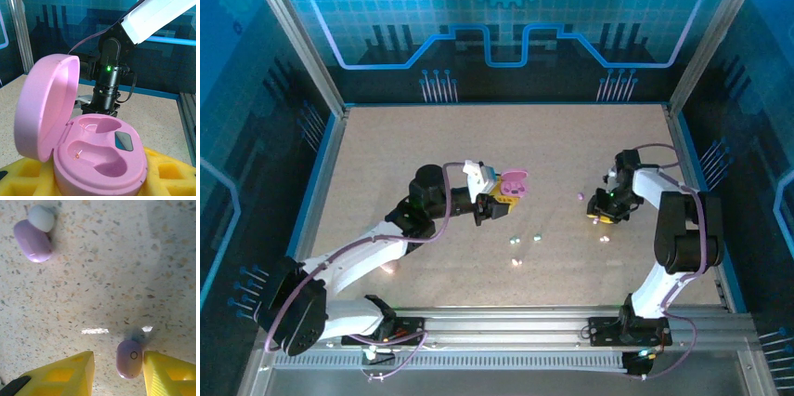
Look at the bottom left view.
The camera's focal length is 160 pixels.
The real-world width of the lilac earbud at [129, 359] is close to 1.5 cm.
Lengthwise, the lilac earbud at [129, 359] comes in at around 2.3 cm.
